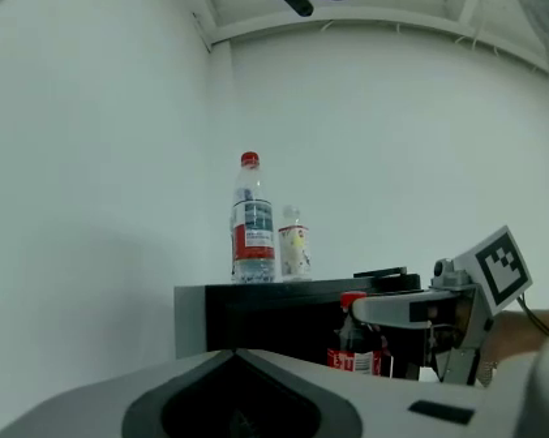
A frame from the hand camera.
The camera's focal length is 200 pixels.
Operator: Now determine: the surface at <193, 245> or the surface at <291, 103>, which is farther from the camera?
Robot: surface at <291, 103>
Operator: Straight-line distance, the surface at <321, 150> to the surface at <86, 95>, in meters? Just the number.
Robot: 0.896
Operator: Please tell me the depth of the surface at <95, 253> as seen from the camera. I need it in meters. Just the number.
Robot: 0.272
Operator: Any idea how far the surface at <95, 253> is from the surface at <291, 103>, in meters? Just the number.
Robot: 1.110
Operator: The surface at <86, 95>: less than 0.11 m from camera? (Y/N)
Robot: N.
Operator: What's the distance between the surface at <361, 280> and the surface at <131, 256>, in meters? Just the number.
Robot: 0.478
